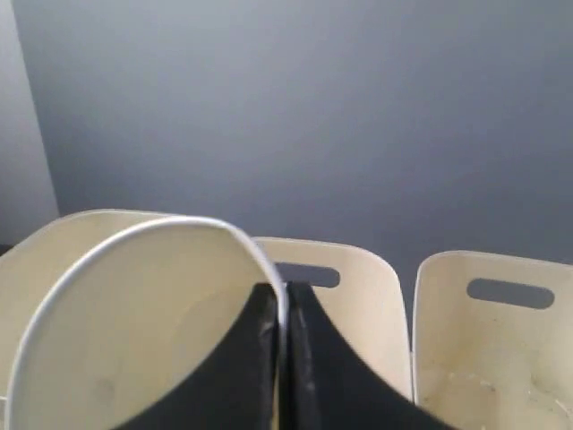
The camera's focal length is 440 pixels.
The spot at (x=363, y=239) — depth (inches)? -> 31.2
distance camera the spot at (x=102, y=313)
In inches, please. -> 5.8
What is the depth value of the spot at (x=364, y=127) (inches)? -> 27.7
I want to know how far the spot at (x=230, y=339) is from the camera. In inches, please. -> 3.4
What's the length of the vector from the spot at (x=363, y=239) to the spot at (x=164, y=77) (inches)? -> 17.7
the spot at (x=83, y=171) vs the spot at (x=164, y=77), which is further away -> spot at (x=83, y=171)
